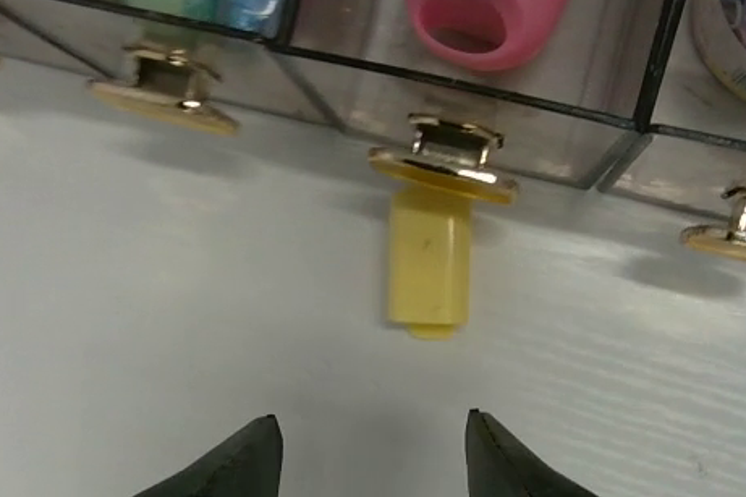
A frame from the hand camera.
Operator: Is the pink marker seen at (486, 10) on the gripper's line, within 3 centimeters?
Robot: no
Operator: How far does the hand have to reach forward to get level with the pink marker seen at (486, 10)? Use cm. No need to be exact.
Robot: 9 centimeters
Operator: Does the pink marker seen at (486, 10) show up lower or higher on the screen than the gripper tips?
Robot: higher
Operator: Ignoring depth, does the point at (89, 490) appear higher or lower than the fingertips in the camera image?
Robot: lower
